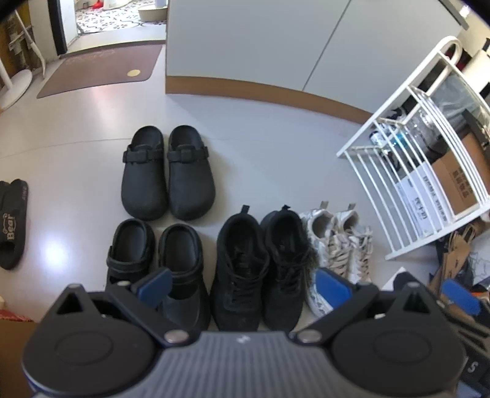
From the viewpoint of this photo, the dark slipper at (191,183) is 50.6 cm away.
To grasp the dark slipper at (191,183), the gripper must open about 10.4 cm.
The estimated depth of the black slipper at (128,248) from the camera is 43.8 cm.
